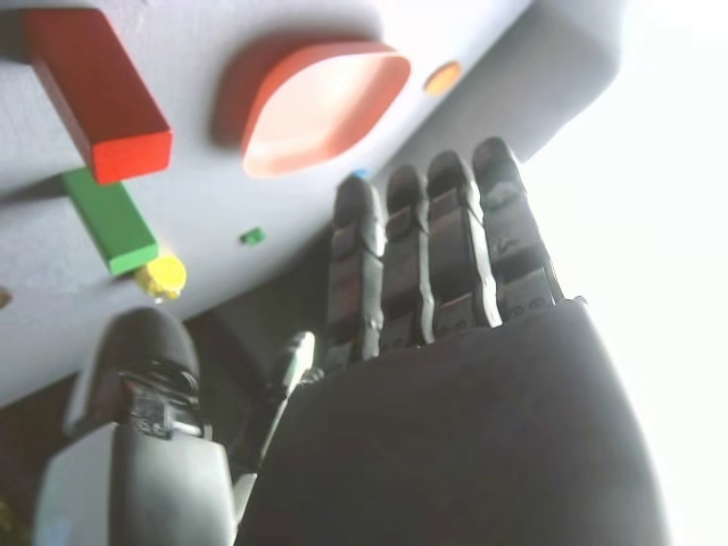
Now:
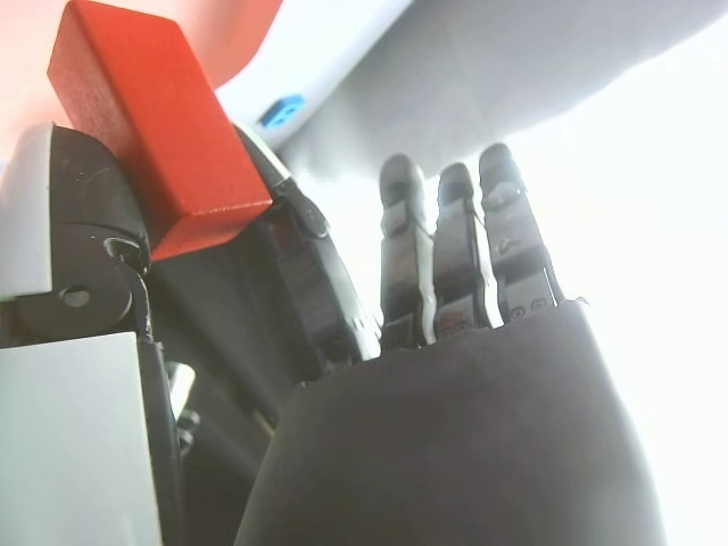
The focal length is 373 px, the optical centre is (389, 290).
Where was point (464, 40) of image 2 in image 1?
[465, 127]
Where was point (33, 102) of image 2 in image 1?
[272, 153]
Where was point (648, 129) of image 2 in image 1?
[585, 160]
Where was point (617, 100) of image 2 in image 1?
[562, 147]
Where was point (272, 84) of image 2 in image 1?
[352, 161]
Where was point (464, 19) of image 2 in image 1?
[464, 115]
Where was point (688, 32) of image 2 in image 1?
[591, 103]
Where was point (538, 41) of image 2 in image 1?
[509, 121]
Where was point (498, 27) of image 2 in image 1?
[485, 117]
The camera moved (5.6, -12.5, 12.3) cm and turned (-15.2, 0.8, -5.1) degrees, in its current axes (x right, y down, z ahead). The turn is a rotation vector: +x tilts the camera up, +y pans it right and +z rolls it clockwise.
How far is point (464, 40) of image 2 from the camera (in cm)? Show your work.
Same point in image 1: (465, 127)
Lens distortion: small
Without the rotation = (465, 127) rotated by (15.2, -0.8, 5.1) degrees = (494, 0)
Shift in y = 0 - 40 = -40 px
Pixels from centre = 0 - 290 = -290 px
Depth = (focal length * move down - pixels from centre * move ahead) / shift = (373 * (-12.5) - (-290) * 12.3) / (-40) = (-4662.5 - (-3567)) / (-40) = -1095.5 / (-40) = 27.4 cm
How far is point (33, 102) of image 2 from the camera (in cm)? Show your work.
Same point in image 1: (272, 153)
Lens distortion: too large to triangulate
Estimated depth ~ 14.6 cm
